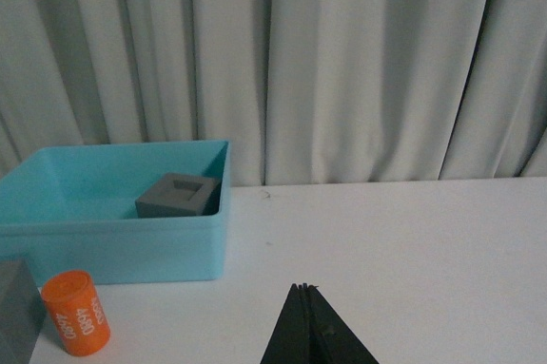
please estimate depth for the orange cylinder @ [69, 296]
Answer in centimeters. The camera is 35.4cm from the orange cylinder @ [69, 296].
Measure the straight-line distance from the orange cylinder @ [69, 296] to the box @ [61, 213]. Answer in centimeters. approx 33.4cm
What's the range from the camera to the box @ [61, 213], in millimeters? It's roughly 640mm from the lens.
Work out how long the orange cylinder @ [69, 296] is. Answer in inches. It's about 3.5in long.
